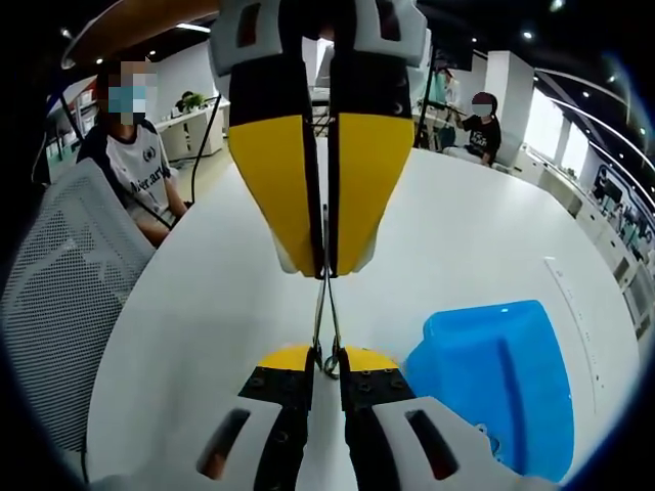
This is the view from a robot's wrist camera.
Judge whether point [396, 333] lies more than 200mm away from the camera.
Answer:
Nope
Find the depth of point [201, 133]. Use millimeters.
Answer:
~2401mm
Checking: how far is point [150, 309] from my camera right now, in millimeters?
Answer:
~147mm
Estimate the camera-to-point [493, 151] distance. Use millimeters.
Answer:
~1368mm
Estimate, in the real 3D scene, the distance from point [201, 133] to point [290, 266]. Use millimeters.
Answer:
~3436mm
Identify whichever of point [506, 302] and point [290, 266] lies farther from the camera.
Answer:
Point [506, 302]
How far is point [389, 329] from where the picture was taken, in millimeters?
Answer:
~156mm
